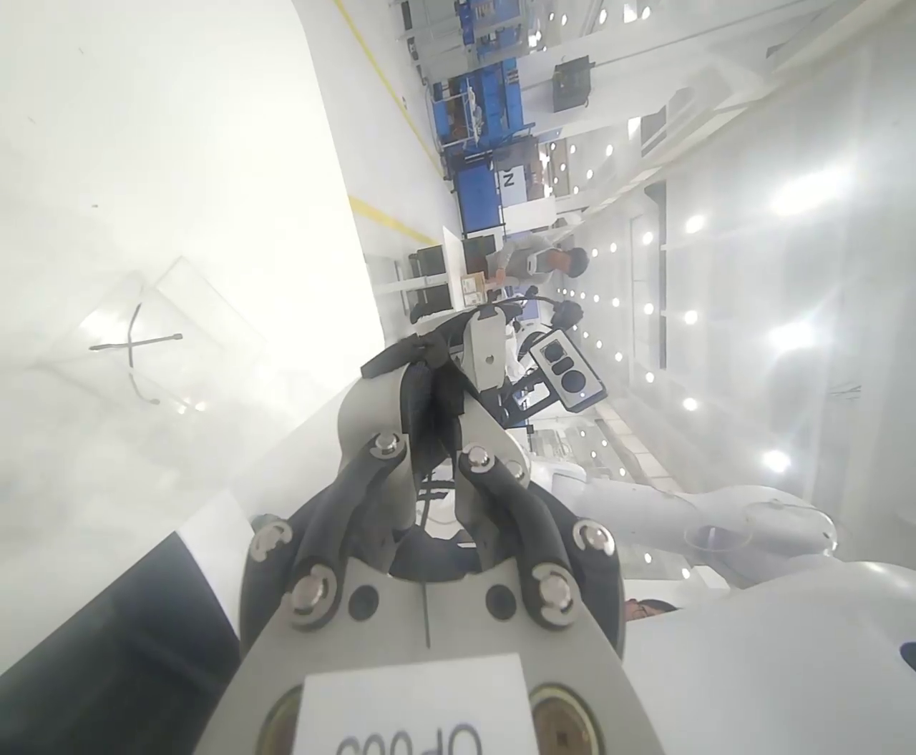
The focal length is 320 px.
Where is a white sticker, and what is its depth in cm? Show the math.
Location: (469, 706)
Edge pixels: (302, 704), (528, 704)
Size in the image = 528 - 302 = 226 px
True size ≈ 3.4 cm
Depth = focal length · true size / size in the image = 320 · 3.4 / 226 = 4.8 cm
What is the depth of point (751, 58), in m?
3.890
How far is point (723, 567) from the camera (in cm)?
41.2
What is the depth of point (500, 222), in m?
5.594
